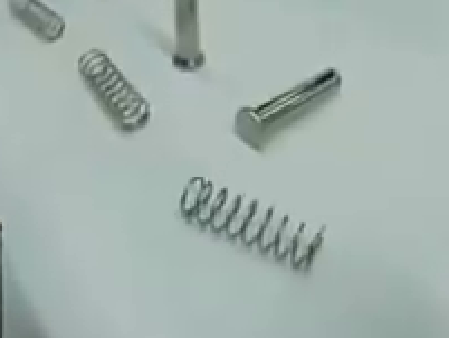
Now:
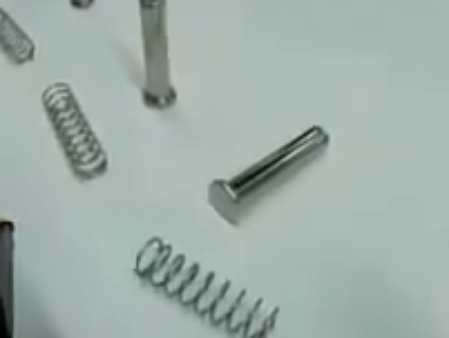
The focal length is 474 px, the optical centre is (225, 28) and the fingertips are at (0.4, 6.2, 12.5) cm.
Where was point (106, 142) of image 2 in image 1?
[146, 96]
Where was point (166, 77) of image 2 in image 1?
[196, 43]
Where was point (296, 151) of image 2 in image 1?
[312, 90]
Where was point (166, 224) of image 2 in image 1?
[206, 165]
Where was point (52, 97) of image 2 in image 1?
[88, 63]
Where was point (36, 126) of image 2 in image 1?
[73, 92]
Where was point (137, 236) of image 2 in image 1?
[180, 178]
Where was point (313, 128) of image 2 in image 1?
[327, 70]
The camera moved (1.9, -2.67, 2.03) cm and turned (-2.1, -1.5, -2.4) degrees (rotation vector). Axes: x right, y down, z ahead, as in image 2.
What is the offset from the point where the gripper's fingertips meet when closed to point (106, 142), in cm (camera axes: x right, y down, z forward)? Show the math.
Same point in image 1: (146, 96)
Lens distortion: small
With the camera's turn undone = (146, 96) rotated by (2.1, 1.5, 2.4) degrees = (157, 75)
Shift in y = 75 - 142 = -67 px
Pixels from centre = 75 - 28 = 47 px
Depth = (focal length * move down - pixels from centre * move ahead) / shift = (474 * (-2.67) - 47 * 2.03) / (-67) = (-1265.58 - 95.41) / (-67) = -1360.99 / (-67) = 20.3 cm
Right of the camera ≈ -5.4 cm
Down from the camera ≈ 5.1 cm
From the fingertips = (right, down, depth) - fingertips = (-5.4, 5.1, 20.3) - (0.4, 6.2, 12.5) = (-5.8, -1.1, 7.8) cm
Between the fingers? no
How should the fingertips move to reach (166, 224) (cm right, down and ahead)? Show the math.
Same point in image 1: (206, 165)
Lens distortion: too large to triangulate
Depth ≈ 17.2 cm
Right of the camera ≈ -2.3 cm
Down from the camera ≈ 7.6 cm
From the fingertips = (right, down, depth) - fingertips = (-2.3, 7.6, 17.2) - (0.4, 6.2, 12.5) = (-2.7, 1.4, 4.7) cm
Between the fingers? no
